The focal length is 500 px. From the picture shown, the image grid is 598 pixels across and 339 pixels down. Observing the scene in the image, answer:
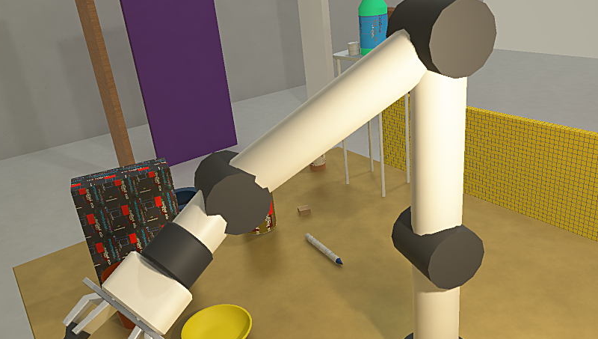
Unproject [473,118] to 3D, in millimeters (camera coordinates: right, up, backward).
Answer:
(435, 127, -1252)

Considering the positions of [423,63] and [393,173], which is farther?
[393,173]

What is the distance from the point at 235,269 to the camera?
3.062 feet

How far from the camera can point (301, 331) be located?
761mm

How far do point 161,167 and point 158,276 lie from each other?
395 millimetres

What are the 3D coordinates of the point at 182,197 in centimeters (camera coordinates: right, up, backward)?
(-27.1, -6.6, -117.1)

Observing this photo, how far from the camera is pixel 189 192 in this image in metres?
1.16

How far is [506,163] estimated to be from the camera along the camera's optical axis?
47.80 inches

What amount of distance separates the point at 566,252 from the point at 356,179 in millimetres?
496

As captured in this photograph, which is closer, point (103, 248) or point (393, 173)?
point (103, 248)

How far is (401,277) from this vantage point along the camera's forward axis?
85.8cm

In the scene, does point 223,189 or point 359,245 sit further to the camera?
point 359,245

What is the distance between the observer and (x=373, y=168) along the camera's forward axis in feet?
4.15

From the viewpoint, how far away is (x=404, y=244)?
58.4 centimetres

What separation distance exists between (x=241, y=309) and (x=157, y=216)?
0.764 feet

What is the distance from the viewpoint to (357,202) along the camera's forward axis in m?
1.12

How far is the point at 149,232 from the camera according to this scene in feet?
2.93

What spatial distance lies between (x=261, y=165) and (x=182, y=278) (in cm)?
14.1

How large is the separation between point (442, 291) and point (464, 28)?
0.30m

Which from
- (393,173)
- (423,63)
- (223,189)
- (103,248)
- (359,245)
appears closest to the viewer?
(423,63)

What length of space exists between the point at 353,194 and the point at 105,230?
0.55 metres

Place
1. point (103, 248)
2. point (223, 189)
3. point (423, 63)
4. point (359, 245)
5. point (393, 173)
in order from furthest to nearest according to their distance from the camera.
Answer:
point (393, 173) > point (359, 245) > point (103, 248) > point (223, 189) > point (423, 63)

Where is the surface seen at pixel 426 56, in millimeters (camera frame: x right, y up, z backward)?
(117, 103, -460)
